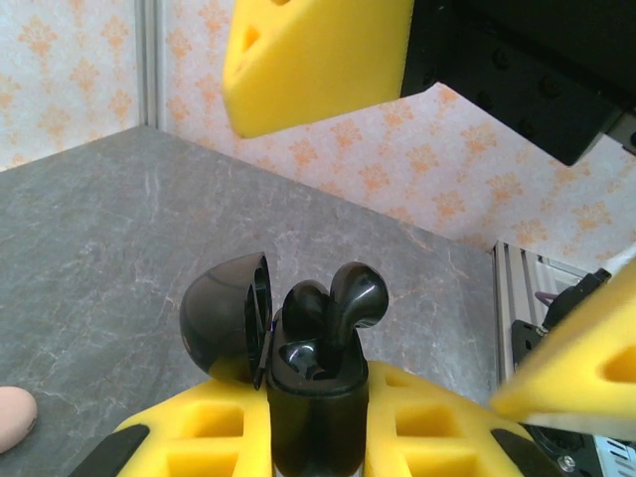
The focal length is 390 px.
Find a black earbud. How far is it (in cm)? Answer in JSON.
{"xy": [305, 303], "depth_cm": 8.7}
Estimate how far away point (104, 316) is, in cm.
38.8
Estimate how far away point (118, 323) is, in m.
0.385
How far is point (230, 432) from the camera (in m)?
0.069
